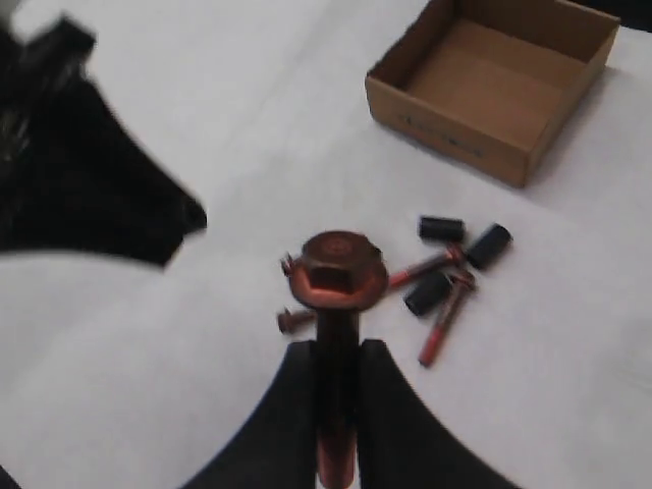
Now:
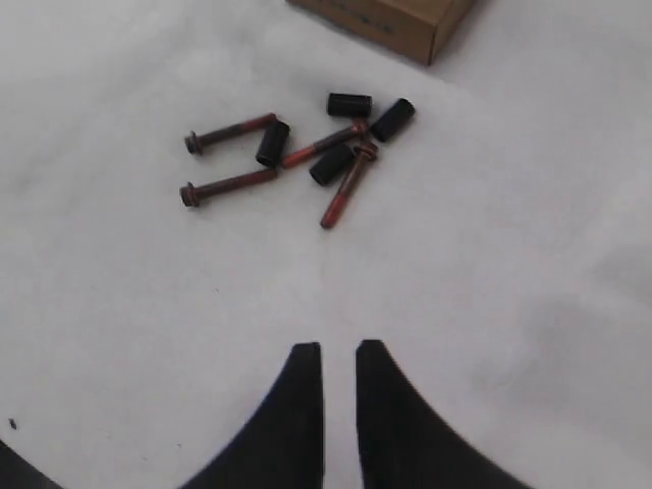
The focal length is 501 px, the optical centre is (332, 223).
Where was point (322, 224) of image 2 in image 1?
[420, 361]
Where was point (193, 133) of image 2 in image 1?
[288, 257]
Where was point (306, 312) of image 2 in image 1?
hidden
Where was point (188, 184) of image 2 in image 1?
[285, 311]
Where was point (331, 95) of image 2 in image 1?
[423, 219]
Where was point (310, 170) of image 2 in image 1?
[405, 299]
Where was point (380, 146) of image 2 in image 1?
[476, 274]
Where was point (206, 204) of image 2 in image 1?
[300, 330]
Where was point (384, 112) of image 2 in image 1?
[479, 237]
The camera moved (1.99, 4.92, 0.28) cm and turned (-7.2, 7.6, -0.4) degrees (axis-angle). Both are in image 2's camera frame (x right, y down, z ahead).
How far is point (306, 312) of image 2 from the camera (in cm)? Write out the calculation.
In image 1: hidden, so can't triangulate
Depth: about 36.1 cm
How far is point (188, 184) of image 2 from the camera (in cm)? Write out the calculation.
In image 1: (285, 311)
Lens distortion: small
With the camera's turn undone = (285, 311) rotated by (7.2, -7.6, 0.4) degrees = (217, 248)
Parallax in y = 248 - 184 = 64 px
Pixels from centre = 248 - 223 = 25 px
Depth = (focal length * move down - pixels from centre * move ahead) / parallax = (501 * 4.92 - 25 * 0.28) / 64 = (2464.92 - 7) / 64 = 2457.92 / 64 = 38.4 cm
